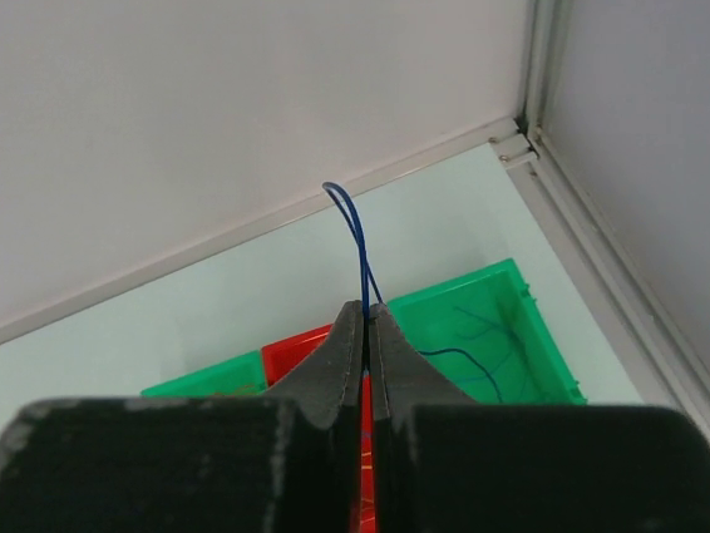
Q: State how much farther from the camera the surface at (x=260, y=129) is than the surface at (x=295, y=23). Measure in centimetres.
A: 9
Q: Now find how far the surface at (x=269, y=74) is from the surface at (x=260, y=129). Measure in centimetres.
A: 7
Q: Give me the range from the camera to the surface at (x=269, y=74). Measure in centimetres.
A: 44
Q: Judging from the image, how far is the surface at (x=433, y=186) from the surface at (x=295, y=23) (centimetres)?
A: 24
